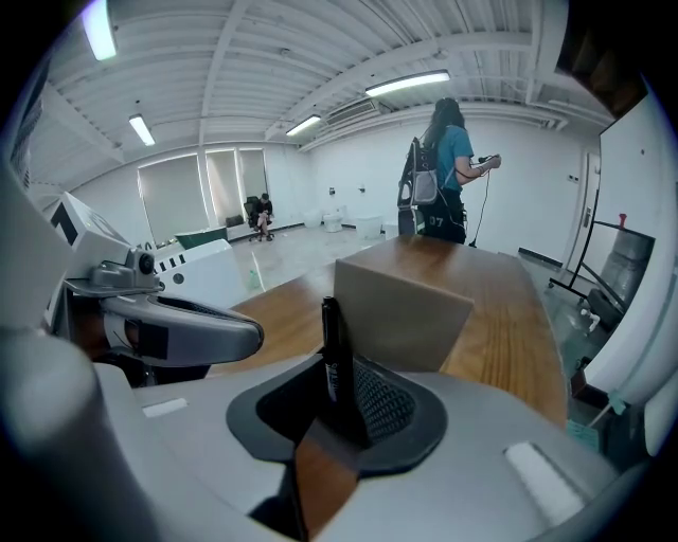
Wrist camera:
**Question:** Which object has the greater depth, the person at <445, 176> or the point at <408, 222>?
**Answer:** The point at <408, 222>.

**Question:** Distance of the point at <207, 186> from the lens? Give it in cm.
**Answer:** Around 290.2 centimetres.

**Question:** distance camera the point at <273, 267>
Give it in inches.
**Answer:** Around 92.7 inches.

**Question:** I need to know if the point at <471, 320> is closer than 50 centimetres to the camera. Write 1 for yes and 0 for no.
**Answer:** 1

